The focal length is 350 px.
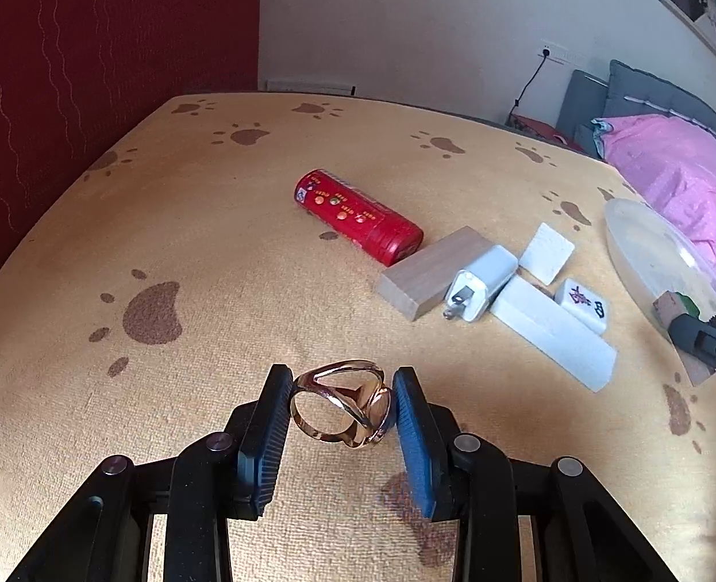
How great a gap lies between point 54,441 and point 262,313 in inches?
5.10

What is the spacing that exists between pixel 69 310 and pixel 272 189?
0.172m

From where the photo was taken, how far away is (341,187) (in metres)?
0.223

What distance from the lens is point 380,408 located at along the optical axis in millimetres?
122

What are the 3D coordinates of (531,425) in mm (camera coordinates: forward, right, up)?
(157, 89, -69)

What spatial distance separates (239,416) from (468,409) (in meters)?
0.112

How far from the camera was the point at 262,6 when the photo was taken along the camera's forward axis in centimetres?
110.2

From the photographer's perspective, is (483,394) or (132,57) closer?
(483,394)

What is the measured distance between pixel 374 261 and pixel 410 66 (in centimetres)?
152.2

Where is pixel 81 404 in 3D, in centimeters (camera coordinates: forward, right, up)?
(12.4, -13.0, -5.5)

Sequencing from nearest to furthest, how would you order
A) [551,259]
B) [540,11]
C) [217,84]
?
[551,259]
[217,84]
[540,11]

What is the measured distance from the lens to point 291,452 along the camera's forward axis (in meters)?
0.134

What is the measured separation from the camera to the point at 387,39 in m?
1.264

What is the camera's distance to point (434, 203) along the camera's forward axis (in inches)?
10.99

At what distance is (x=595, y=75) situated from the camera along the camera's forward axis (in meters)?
1.298

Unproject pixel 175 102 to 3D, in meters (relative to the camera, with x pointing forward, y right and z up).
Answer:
(0.397, -0.253, 0.265)

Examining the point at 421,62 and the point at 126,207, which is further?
the point at 421,62

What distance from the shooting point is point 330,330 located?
18.0 cm

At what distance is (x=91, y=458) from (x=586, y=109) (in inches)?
79.99

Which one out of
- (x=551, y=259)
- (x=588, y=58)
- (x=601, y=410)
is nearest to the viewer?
(x=601, y=410)

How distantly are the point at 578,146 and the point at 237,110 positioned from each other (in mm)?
1601

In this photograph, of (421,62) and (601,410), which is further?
(421,62)

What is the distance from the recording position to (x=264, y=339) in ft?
0.557
